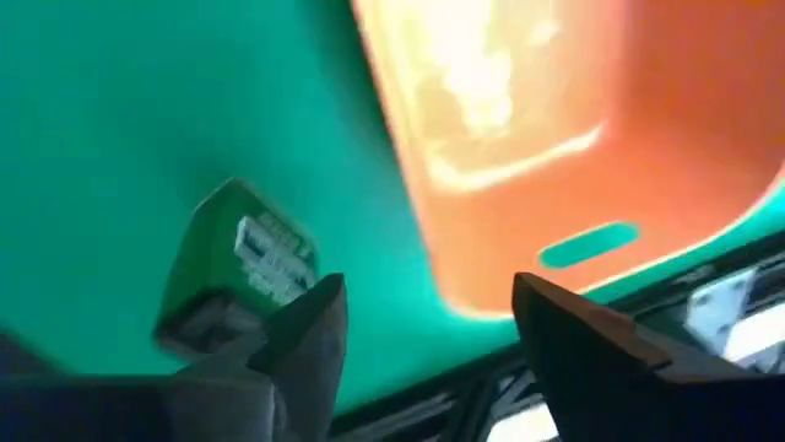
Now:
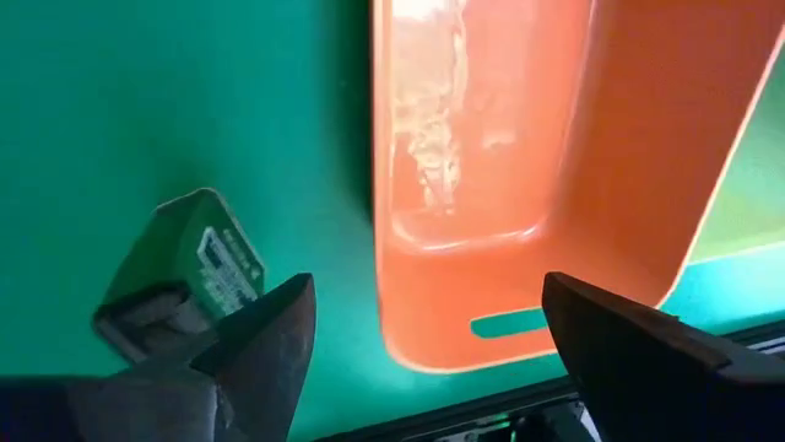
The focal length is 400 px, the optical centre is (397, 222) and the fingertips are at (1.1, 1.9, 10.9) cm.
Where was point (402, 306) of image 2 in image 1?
[457, 253]
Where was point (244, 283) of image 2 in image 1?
[295, 263]
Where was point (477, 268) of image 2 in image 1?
[538, 190]
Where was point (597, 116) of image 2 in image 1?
out of view
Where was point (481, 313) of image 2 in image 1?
[551, 241]
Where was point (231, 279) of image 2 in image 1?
[279, 263]
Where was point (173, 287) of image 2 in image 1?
[215, 294]
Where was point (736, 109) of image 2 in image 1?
out of view
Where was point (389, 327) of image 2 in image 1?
[445, 277]
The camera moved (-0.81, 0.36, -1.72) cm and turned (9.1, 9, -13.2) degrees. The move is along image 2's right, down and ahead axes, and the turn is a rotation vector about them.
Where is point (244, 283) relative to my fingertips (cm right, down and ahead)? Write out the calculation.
Match in image 1: (295, 263)
Lens distortion: small
Corrected for the turn = (295, 263) rotated by (-9.1, -9, 13.2) degrees = (206, 298)
Disparity in x = 206 - 244 = -38 px
Pixels from centre = 206 - 397 = -191 px
Depth = (focal length · move right - pixels from centre · move ahead) / disparity = (400 · (-0.81) - (-191) · (-1.72)) / (-38) = (-324 - 328.52) / (-38) = -652.52 / (-38) = 17.2 cm
Right of the camera = (x - centre x) · depth / focal length = (244 - 397) · 17.2 / 400 = -6.6 cm
Down from the camera = (y - centre y) · depth / focal length = (283 - 222) · 17.2 / 400 = 2.6 cm
Offset = (right, down, depth) - fingertips = (-6.6, 2.6, 17.2) - (1.1, 1.9, 10.9) = (-7.7, 0.7, 6.3) cm
Between the fingers? no
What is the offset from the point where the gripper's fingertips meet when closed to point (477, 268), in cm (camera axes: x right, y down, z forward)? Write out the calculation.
Match in image 1: (538, 190)
Lens distortion: small
Corrected for the turn = (538, 190) rotated by (-9.1, -9, 13.2) degrees = (468, 278)
Disparity in y = 278 - 268 = 10 px
Pixels from centre = 278 - 222 = 56 px
Depth = (focal length · move down - pixels from centre · move ahead) / disparity = (400 · 0.36 - 56 · (-1.72)) / 10 = (144 - (-96.32)) / 10 = 240.32 / 10 = 24.0 cm
Right of the camera = (x - centre x) · depth / focal length = (477 - 397) · 24.0 / 400 = 4.8 cm
Down from the camera = (y - centre y) · depth / focal length = (268 - 222) · 24.0 / 400 = 2.8 cm
Offset = (right, down, depth) - fingertips = (4.8, 2.8, 24.0) - (1.1, 1.9, 10.9) = (3.7, 0.9, 13.1) cm
Between the fingers? no
